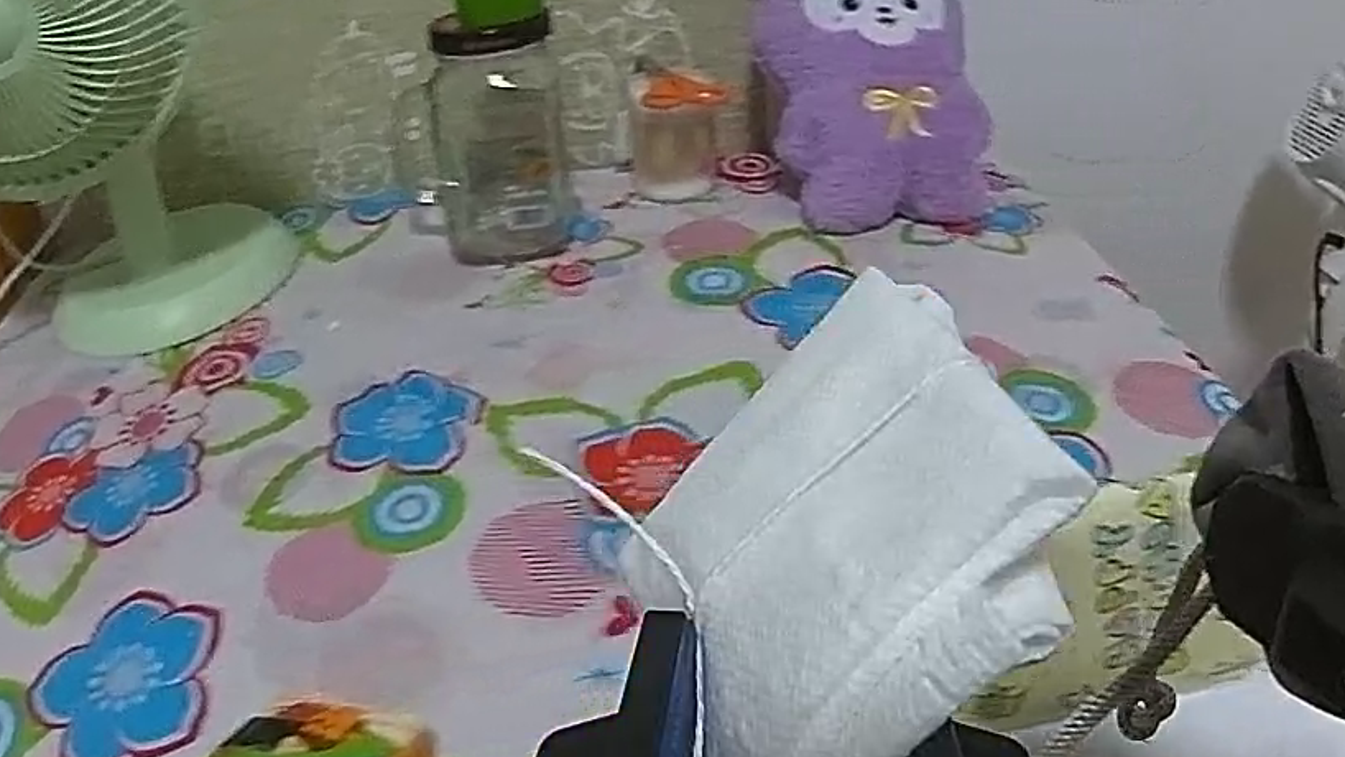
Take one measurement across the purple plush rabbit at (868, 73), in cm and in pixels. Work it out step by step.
Actual span: about 11.4 cm
Edges: (782, 89), (962, 56)
Span in pixels = sqrt((962 - 782)^2 + (89 - 56)^2) = 183 px
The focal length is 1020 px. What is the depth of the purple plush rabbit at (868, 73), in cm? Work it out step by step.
Distance = focal length * actual span / span in pixels = 1020 * 11.4 / 183 = 63.5 cm
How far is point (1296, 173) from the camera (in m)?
0.832
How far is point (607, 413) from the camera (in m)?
0.448
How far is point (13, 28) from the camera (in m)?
0.350
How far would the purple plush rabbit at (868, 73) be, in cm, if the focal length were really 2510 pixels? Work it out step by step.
Distance = focal length * actual span / span in pixels = 2510 * 11.4 / 183 = 156.4 cm
